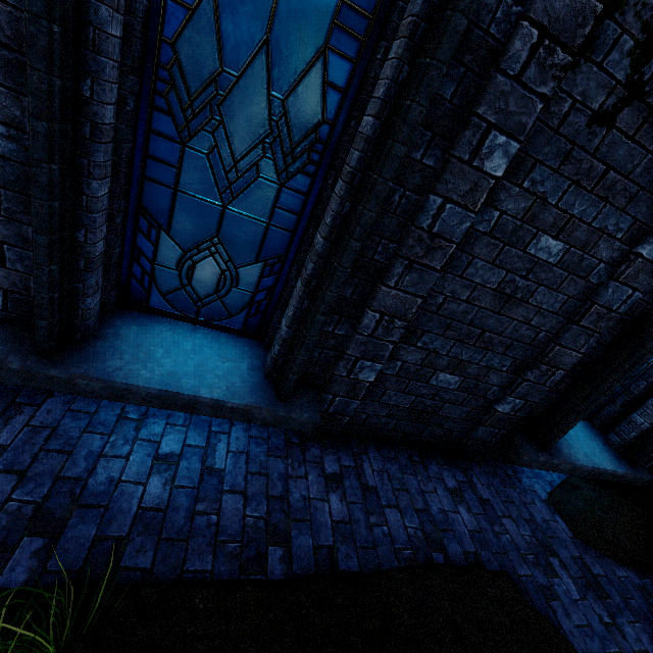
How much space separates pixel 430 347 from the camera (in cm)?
309

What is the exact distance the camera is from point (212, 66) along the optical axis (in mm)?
2074

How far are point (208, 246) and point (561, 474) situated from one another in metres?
5.60

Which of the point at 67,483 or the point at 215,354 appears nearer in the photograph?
the point at 67,483

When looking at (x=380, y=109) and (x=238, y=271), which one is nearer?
(x=380, y=109)

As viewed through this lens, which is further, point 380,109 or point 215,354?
point 215,354

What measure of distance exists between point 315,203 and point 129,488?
256 centimetres

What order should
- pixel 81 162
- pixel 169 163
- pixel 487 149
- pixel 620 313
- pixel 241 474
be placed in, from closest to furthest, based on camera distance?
1. pixel 81 162
2. pixel 487 149
3. pixel 169 163
4. pixel 241 474
5. pixel 620 313

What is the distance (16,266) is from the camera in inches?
86.0

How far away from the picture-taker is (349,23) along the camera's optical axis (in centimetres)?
205

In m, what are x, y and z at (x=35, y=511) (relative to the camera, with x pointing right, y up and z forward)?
(-1.84, -1.17, 2.06)

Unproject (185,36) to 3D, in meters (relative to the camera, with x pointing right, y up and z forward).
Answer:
(-0.86, 1.76, 1.98)

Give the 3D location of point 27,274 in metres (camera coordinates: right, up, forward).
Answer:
(-2.04, 0.35, 2.22)

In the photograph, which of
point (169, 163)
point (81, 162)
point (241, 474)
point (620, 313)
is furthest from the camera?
point (620, 313)

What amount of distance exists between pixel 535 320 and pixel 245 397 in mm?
2758

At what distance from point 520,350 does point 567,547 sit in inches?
92.2

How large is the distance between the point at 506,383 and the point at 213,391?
9.83 feet

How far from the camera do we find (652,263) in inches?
112

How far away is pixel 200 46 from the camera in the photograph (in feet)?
6.61

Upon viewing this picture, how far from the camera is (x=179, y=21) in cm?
194

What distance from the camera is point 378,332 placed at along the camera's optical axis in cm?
282

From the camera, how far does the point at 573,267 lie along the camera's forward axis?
2828 mm

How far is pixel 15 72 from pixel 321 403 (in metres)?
3.00
